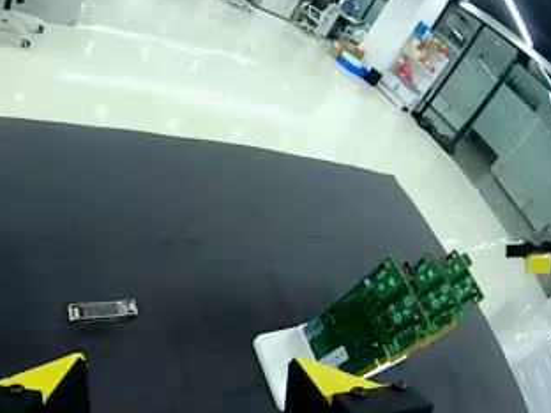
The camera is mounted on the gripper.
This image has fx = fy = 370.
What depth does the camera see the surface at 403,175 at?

Approximately 3.48 m.

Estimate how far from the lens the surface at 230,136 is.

Approximately 2.25 m.

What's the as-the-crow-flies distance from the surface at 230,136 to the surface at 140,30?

Approximately 1.53 m.

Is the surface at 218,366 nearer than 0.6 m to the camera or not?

Yes.

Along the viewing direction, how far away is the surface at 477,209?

Approximately 4.45 m.

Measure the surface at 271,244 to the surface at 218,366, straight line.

Approximately 0.18 m.

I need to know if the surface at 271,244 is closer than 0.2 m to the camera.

No.

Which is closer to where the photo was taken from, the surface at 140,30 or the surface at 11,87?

The surface at 11,87.

